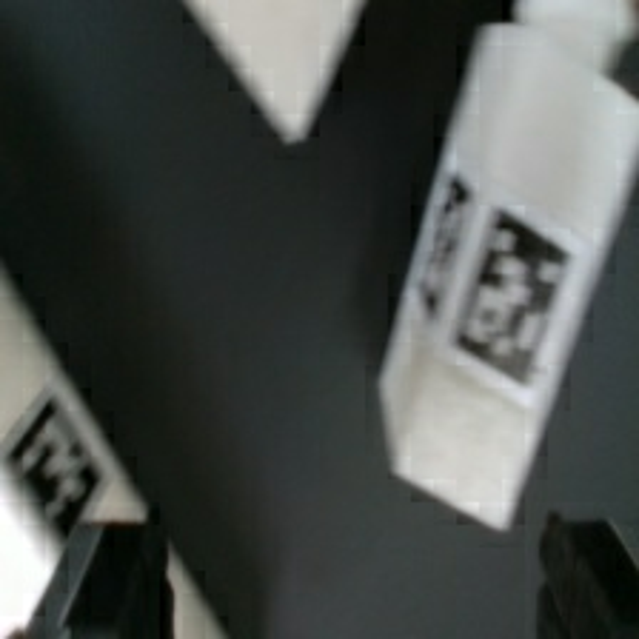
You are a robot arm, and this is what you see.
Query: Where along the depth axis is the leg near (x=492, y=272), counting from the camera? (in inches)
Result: 4 in
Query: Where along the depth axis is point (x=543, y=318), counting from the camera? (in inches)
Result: 4 in
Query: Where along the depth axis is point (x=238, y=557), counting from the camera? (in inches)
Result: 6 in
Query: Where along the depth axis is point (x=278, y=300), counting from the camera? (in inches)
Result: 5 in
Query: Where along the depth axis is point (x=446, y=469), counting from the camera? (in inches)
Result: 4 in
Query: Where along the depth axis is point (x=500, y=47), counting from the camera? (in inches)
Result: 4 in
